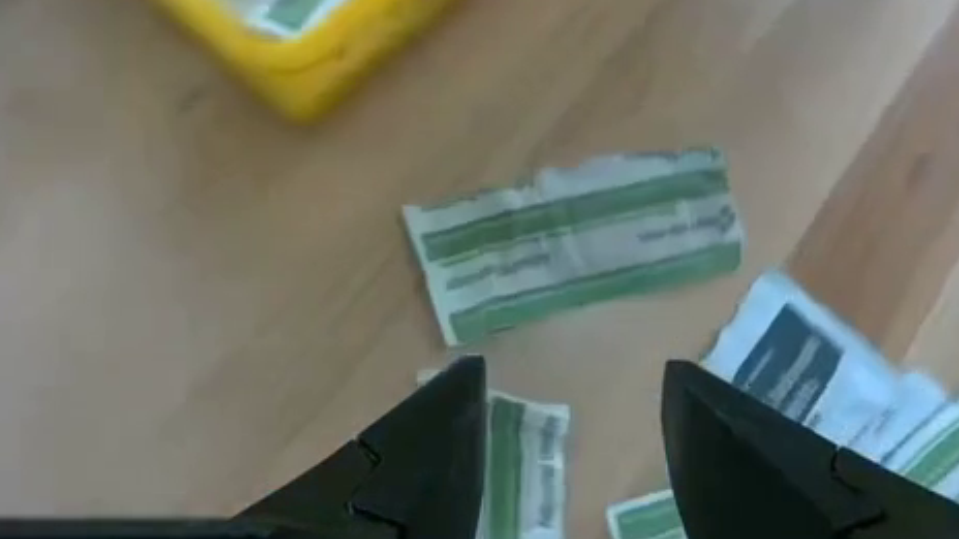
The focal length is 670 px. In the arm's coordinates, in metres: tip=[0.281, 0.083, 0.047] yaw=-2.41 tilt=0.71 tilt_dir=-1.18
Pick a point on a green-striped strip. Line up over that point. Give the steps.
Green-striped strip: pixel (519, 308)
Spot straight below the gripper: (511, 428)
Gap right in the picture: about 0.001 m
Gap up in the picture: about 0.027 m
Picture right, in the arm's axes = (cos(yaw), sin(yaw)) = (cos(-2.41), sin(-2.41)) = (-0.744, -0.668)
Picture up, in the arm's axes = (-sin(yaw), cos(yaw)) = (0.668, -0.744)
Move = gap right * picture right + gap up * picture up = 0.001 * (-0.744, -0.668) + 0.027 * (0.668, -0.744) = (0.017, -0.021) m
Target = tip + move = (0.281, 0.083) + (0.017, -0.021) = (0.298, 0.062) m
Distance to move = sqrt(0.017^2 + (-0.021)^2) = 0.027 m
Lined up already (within 0.02 m)? 0.027 >= 0.02, so no
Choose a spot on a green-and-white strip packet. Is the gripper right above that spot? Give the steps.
Green-and-white strip packet: pixel (621, 228)
Spot straight below the gripper: (511, 428)
Gap right in the picture: about 0.026 m
Gap up in the picture: about 0.049 m
Picture right, in the arm's axes = (cos(yaw), sin(yaw)) = (cos(-2.41), sin(-2.41)) = (-0.744, -0.668)
Picture up, in the arm's axes = (-sin(yaw), cos(yaw)) = (0.668, -0.744)
Move = gap right * picture right + gap up * picture up = 0.026 * (-0.744, -0.668) + 0.049 * (0.668, -0.744) = (0.013, -0.054) m
Target = tip + move = (0.281, 0.083) + (0.013, -0.054) = (0.294, 0.029) m
Distance to move = sqrt(0.013^2 + (-0.054)^2) = 0.056 m
Lined up (within 0.02 m)? 0.056 >= 0.02, so no
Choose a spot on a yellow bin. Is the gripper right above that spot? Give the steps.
Yellow bin: pixel (302, 71)
Spot straight below the gripper: (511, 428)
Gap right in the picture: about -0.048 m
Gap up in the picture: about 0.044 m
Picture right, in the arm's axes = (cos(yaw), sin(yaw)) = (cos(-2.41), sin(-2.41)) = (-0.744, -0.668)
Picture up, in the arm's axes = (-sin(yaw), cos(yaw)) = (0.668, -0.744)
Move = gap right * picture right + gap up * picture up = -0.048 * (-0.744, -0.668) + 0.044 * (0.668, -0.744) = (0.065, -0.001) m
Target = tip + move = (0.281, 0.083) + (0.065, -0.001) = (0.346, 0.082) m
Distance to move = sqrt(0.065^2 + (-0.001)^2) = 0.065 m
Lined up (within 0.02 m)? 0.065 >= 0.02, so no
